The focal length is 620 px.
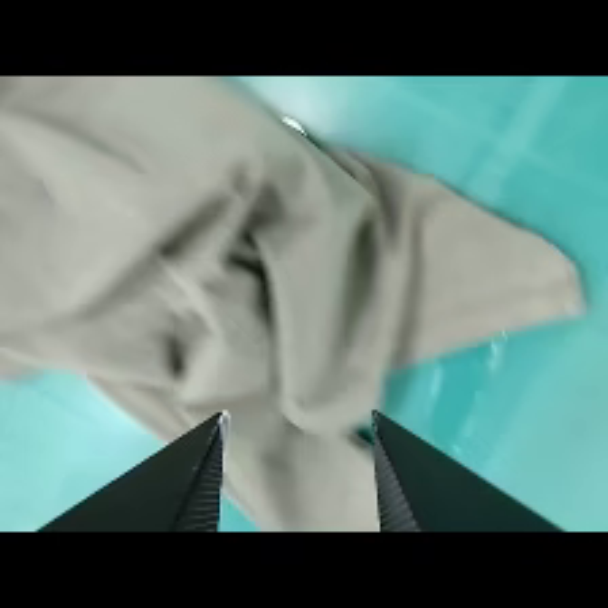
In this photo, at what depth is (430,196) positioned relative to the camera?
0.339 metres

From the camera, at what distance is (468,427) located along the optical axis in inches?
14.89

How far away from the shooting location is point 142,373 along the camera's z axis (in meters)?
0.389

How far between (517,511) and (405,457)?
0.029 metres

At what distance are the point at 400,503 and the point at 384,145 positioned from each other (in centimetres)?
25.3

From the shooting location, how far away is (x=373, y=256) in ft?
1.123

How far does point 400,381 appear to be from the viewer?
14.97 inches

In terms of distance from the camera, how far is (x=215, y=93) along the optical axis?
13.17 inches

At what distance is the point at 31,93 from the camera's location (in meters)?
0.353

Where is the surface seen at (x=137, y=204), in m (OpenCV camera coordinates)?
(-0.071, -0.074, 0.348)

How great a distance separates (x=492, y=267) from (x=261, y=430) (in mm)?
165

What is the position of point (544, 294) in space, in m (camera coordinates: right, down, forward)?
(0.151, -0.023, 0.337)

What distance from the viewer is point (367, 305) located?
0.349 meters

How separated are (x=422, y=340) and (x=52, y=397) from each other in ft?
0.862

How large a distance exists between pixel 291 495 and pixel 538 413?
15.8 cm

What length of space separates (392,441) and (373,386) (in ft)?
0.711

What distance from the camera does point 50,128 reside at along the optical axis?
1.163 ft

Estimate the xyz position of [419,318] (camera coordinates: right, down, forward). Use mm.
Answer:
(88, -11, 353)
